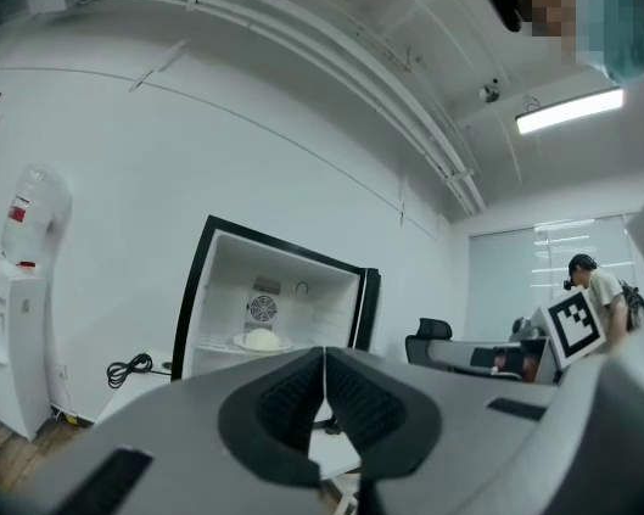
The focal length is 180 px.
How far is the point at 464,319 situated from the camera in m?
2.02

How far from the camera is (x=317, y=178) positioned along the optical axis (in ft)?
4.20

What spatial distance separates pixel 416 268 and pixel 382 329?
81.1 cm

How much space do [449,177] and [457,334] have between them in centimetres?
202.2

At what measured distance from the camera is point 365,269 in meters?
0.49

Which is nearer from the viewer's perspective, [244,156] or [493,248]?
[244,156]

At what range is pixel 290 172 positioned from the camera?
116.6 cm

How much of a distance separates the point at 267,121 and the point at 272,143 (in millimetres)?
203

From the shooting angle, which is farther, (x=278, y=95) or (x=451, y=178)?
(x=451, y=178)

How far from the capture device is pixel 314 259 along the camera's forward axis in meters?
0.43

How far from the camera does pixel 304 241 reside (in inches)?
45.85

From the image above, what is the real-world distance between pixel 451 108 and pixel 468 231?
182.1cm

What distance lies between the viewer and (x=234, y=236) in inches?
13.52

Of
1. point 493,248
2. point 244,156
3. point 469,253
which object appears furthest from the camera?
point 469,253

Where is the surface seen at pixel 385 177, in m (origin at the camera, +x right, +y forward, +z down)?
(0.654, 1.756, -0.836)

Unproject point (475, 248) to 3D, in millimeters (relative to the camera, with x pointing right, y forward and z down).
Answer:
(2218, 2194, -125)

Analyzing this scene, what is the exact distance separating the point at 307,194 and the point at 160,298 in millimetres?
1053

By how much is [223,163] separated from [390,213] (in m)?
1.47

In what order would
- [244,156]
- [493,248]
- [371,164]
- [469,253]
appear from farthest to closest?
[469,253] > [493,248] > [371,164] > [244,156]

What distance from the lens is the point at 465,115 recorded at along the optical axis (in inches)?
65.65

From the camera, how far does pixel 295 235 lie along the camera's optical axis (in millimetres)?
1132

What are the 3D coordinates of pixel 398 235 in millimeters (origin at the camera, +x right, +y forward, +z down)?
(761, 1733, -219)

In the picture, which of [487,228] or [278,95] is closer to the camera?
[278,95]
